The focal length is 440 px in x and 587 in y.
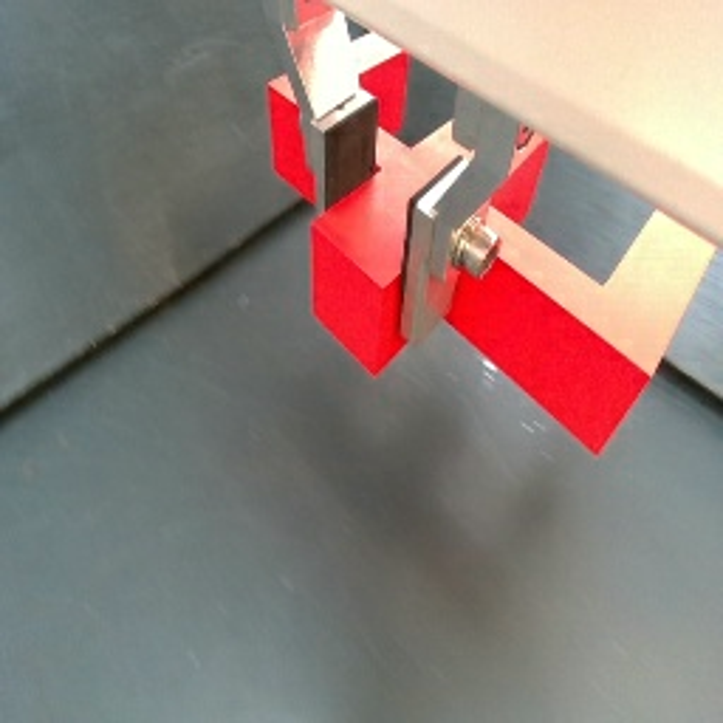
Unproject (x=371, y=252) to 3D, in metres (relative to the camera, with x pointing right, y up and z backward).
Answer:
(0.005, 0.025, -0.132)

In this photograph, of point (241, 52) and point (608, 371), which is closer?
point (608, 371)

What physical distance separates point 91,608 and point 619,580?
0.648 feet

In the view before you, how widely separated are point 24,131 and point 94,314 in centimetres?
6.6

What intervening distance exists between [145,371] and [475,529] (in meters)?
0.16

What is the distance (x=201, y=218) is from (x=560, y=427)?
0.20 m

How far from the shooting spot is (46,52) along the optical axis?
0.659ft

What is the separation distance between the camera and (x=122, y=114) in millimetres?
218

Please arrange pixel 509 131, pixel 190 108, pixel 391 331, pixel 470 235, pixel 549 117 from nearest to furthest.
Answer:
pixel 549 117
pixel 509 131
pixel 470 235
pixel 391 331
pixel 190 108

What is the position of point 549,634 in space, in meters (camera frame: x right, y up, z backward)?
(0.071, -0.073, -0.158)

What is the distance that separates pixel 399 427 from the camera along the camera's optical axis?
0.20 m

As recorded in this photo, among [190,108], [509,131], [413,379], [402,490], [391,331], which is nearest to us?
[509,131]

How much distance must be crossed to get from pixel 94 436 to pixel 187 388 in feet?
0.14

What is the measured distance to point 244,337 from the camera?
0.23 m

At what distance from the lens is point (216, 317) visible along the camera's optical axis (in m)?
0.23

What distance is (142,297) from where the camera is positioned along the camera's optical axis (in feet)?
0.73

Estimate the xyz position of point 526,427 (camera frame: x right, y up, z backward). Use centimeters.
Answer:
(8.0, -2.2, -20.3)

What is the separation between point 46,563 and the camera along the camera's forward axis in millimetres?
166

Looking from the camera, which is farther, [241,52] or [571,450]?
[241,52]

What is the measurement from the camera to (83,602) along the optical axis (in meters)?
0.16

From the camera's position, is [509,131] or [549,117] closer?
[549,117]

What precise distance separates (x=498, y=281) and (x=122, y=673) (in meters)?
0.16

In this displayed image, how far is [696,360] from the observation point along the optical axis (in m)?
0.21
